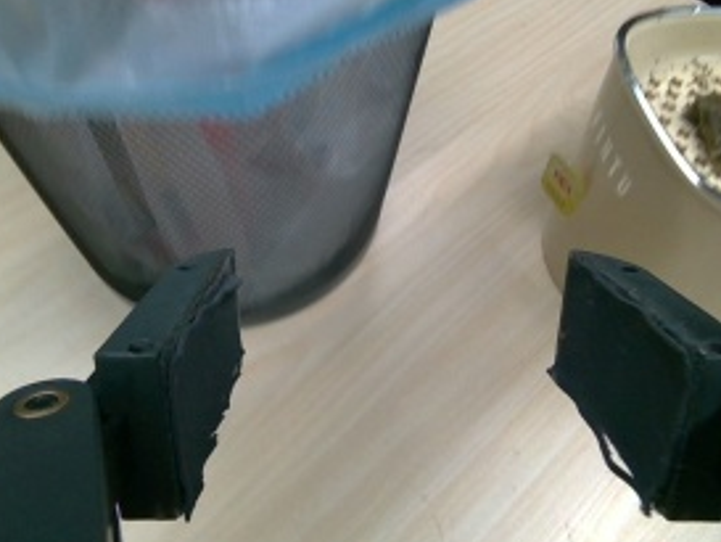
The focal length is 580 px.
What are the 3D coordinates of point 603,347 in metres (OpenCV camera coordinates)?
(0.038, 0.012, 0.091)

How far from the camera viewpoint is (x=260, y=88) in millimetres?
150

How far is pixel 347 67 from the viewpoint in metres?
0.198

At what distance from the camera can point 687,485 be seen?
7.5 cm

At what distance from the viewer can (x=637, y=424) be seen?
0.082 m

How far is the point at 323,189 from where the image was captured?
25.3 centimetres

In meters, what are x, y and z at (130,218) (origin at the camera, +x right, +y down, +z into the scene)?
(-0.098, -0.023, 0.244)

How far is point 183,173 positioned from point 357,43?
0.316 feet

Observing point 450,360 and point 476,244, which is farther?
point 476,244

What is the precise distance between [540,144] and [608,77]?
0.456 ft

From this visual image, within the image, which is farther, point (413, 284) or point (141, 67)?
point (413, 284)

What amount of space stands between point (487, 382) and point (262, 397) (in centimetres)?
12.1

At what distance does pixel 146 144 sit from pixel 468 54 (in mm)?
334

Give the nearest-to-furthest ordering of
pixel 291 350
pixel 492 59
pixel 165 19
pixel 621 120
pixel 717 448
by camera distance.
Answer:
pixel 717 448, pixel 165 19, pixel 621 120, pixel 291 350, pixel 492 59

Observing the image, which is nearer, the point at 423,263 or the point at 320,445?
the point at 320,445

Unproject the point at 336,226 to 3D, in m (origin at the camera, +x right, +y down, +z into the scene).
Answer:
(-0.012, -0.023, 0.288)

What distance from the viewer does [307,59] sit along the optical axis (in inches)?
5.92

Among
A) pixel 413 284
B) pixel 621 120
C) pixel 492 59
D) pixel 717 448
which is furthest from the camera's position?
pixel 492 59

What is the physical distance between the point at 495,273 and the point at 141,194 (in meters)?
0.213

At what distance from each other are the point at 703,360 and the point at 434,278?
0.278 meters

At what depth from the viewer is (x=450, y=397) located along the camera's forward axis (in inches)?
12.10

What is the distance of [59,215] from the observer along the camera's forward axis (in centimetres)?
27.5

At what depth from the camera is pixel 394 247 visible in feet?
1.169
